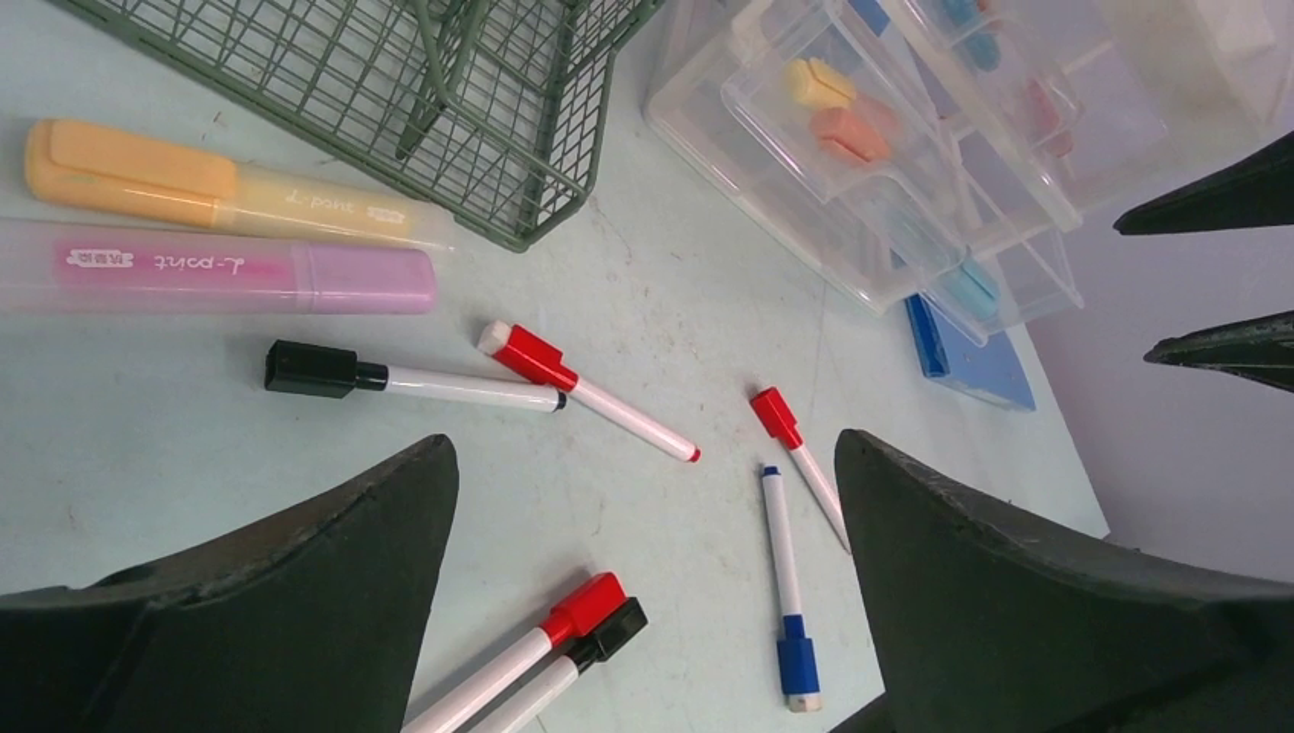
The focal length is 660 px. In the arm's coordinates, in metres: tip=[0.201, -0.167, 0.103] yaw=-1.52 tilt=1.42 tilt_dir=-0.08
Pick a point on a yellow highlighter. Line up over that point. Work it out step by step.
Yellow highlighter: pixel (106, 168)
Going straight down, the gripper lands at: (448, 532)
Error right in the picture ≈ -0.117 m
Error up in the picture ≈ 0.074 m
Picture right, in the arm's axes = (cos(yaw), sin(yaw)) = (cos(-1.52), sin(-1.52)) = (0.051, -0.999)
Picture up, in the arm's axes = (-sin(yaw), cos(yaw)) = (0.999, 0.051)
Move = error right × picture right + error up × picture up = -0.117 × (0.051, -0.999) + 0.074 × (0.999, 0.051) = (0.068, 0.121) m
Target = tip + move = (0.201, -0.167) + (0.068, 0.121) = (0.269, -0.046) m
Distance to move = √(0.068² + 0.121²) = 0.139 m
Lined up before moving (within 0.02 m)? 0.139 ≥ 0.02, so no
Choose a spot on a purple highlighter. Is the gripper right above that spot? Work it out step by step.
Purple highlighter: pixel (78, 268)
Going straight down, the gripper lands at: (448, 532)
Error right in the picture ≈ -0.114 m
Error up in the picture ≈ 0.046 m
Picture right, in the arm's axes = (cos(yaw), sin(yaw)) = (cos(-1.52), sin(-1.52)) = (0.051, -0.999)
Picture up, in the arm's axes = (-sin(yaw), cos(yaw)) = (0.999, 0.051)
Move = error right × picture right + error up × picture up = -0.114 × (0.051, -0.999) + 0.046 × (0.999, 0.051) = (0.040, 0.116) m
Target = tip + move = (0.201, -0.167) + (0.040, 0.116) = (0.241, -0.051) m
Distance to move = √(0.040² + 0.116²) = 0.123 m
Lined up (within 0.02 m)? 0.123 ≥ 0.02, so no
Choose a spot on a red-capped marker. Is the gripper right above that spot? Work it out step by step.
Red-capped marker: pixel (519, 350)
Going straight down, the gripper lands at: (448, 532)
Error right in the picture ≈ 0.012 m
Error up in the picture ≈ 0.068 m
Picture right, in the arm's axes = (cos(yaw), sin(yaw)) = (cos(-1.52), sin(-1.52)) = (0.051, -0.999)
Picture up, in the arm's axes = (-sin(yaw), cos(yaw)) = (0.999, 0.051)
Move = error right × picture right + error up × picture up = 0.012 × (0.051, -0.999) + 0.068 × (0.999, 0.051) = (0.069, -0.009) m
Target = tip + move = (0.201, -0.167) + (0.069, -0.009) = (0.270, -0.176) m
Distance to move = √(0.069² + (-0.009)²) = 0.070 m
Lined up (within 0.02 m)? 0.070 ≥ 0.02, so no
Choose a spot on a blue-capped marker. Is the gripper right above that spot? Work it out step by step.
Blue-capped marker: pixel (797, 665)
Going straight down, the gripper lands at: (448, 532)
Error right in the picture ≈ 0.165 m
Error up in the picture ≈ -0.035 m
Picture right, in the arm's axes = (cos(yaw), sin(yaw)) = (cos(-1.52), sin(-1.52)) = (0.051, -0.999)
Picture up, in the arm's axes = (-sin(yaw), cos(yaw)) = (0.999, 0.051)
Move = error right × picture right + error up × picture up = 0.165 × (0.051, -0.999) + (-0.035) × (0.999, 0.051) = (-0.027, -0.167) m
Target = tip + move = (0.201, -0.167) + (-0.027, -0.167) = (0.174, -0.334) m
Distance to move = √((-0.027)² + (-0.167)²) = 0.169 m
Lined up (within 0.02 m)? 0.169 ≥ 0.02, so no
